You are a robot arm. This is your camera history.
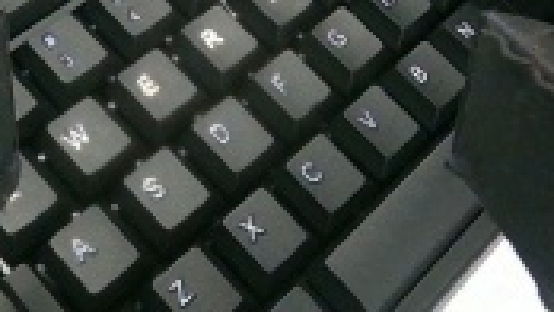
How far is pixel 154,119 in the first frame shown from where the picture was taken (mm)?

The camera is 143 mm from pixel 154,119 in the first frame shown.

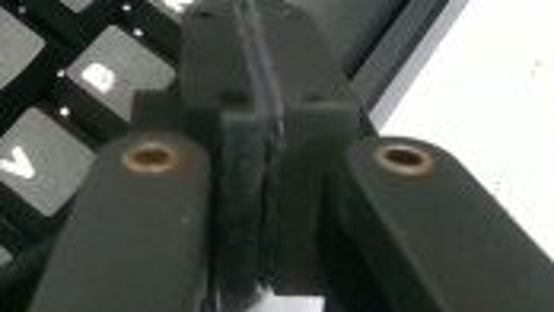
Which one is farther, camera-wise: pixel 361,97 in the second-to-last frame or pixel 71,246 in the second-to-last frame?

Farther: pixel 361,97 in the second-to-last frame

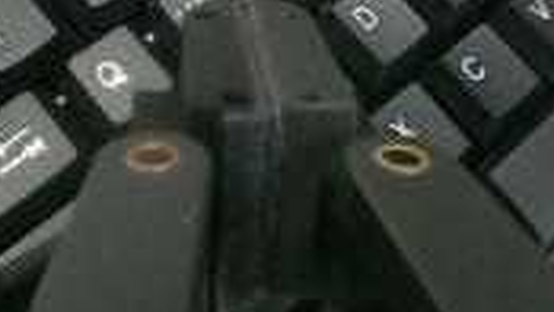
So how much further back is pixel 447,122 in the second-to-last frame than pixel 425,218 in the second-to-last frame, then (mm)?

70 mm behind.

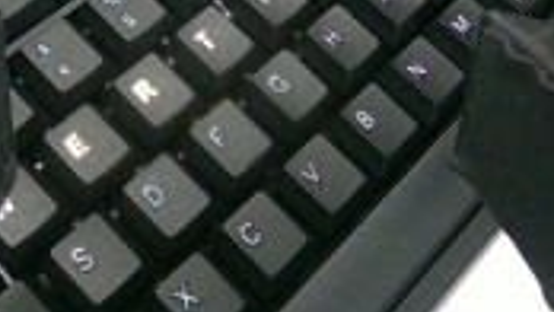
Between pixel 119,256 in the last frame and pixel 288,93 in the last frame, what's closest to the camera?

The closer one is pixel 119,256 in the last frame.

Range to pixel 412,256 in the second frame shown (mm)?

It's about 64 mm away.

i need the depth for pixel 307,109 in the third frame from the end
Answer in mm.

I'd say 80 mm.

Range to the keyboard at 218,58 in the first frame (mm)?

Close to 152 mm.

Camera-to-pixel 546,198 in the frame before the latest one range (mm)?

Estimated at 121 mm.

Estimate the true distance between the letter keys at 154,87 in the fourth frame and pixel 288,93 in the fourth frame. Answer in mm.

About 29 mm, straight-line.

